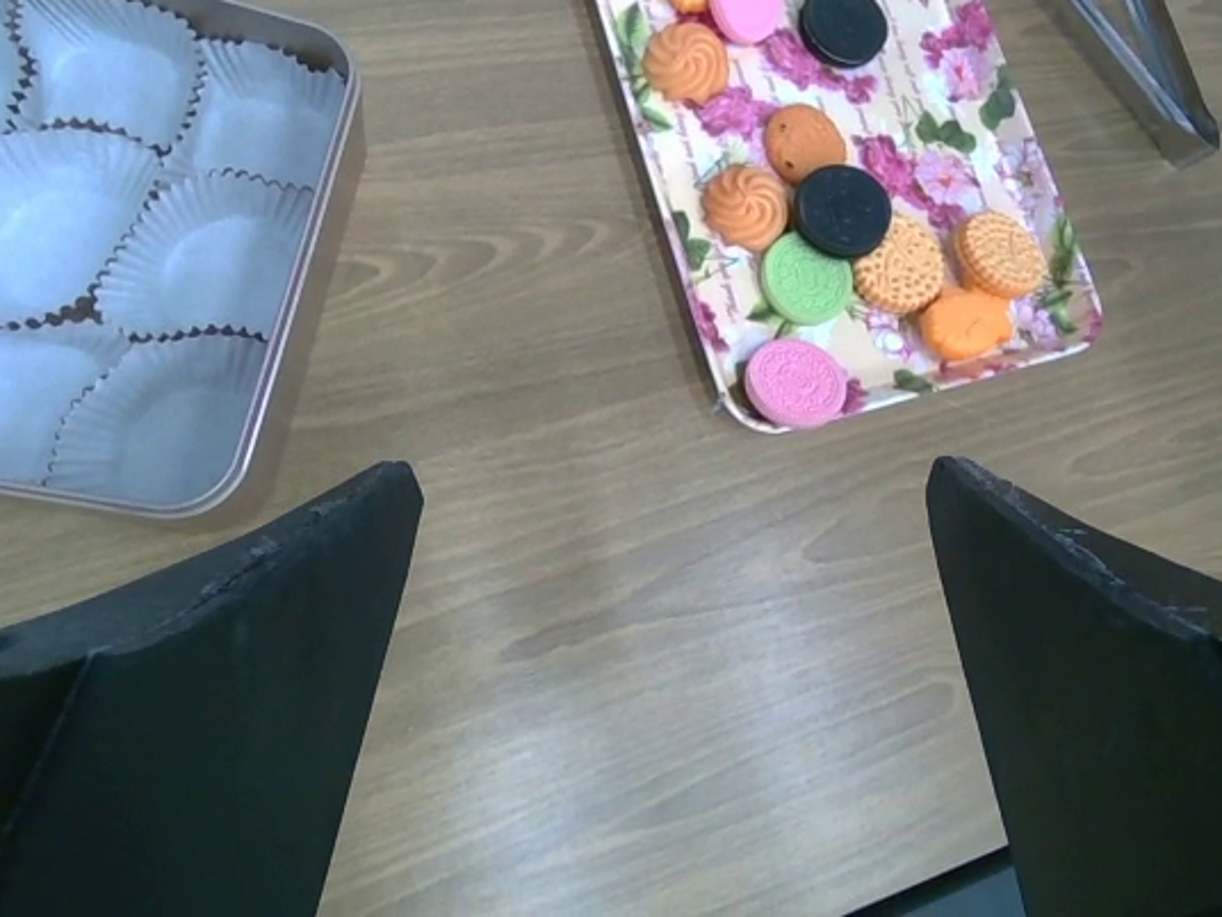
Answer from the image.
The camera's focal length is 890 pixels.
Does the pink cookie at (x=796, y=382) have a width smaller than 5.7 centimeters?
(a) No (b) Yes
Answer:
(b)
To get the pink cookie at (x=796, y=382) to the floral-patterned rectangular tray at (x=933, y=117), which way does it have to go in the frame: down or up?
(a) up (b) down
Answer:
(a)
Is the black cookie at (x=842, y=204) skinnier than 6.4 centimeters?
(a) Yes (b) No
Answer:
(a)
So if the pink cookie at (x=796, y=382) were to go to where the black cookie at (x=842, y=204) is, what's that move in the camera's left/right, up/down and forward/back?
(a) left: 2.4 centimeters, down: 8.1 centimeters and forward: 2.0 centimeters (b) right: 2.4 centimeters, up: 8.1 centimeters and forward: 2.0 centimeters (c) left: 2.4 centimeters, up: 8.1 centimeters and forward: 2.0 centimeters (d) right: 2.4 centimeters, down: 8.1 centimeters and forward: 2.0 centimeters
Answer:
(b)
